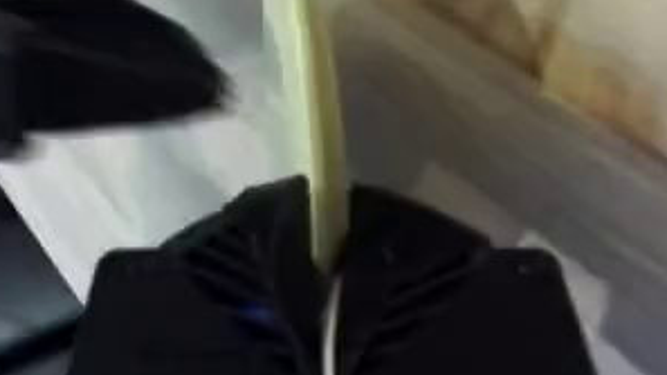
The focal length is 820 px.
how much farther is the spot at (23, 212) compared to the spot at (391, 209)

Seen from the camera, the spot at (23, 212) lies further off than the spot at (391, 209) by about 462 millimetres.

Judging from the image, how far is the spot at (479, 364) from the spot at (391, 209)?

The 3D distance between the spot at (479, 364) and the spot at (391, 209) comes to 46 millimetres.

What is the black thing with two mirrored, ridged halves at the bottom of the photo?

It looks like the pair of jaws of the gripper that the camera is mounted on.

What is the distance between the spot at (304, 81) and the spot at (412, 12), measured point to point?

The straight-line distance between the spot at (304, 81) and the spot at (412, 12) is 62 millimetres.

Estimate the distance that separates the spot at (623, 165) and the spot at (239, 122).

distance from the spot at (623, 165) to the spot at (239, 122) is roughly 171 millimetres

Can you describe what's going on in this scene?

A black gripper points into a blurry scene, with a thin pale yellow-green item upright between its two jaws. Another dark, blurred shape comes in from the upper left. Behind them are pale and grey surfaces, with a tan and brown area in the upper right corner.

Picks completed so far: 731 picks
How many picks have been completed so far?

731 picks.

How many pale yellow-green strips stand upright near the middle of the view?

Just one.

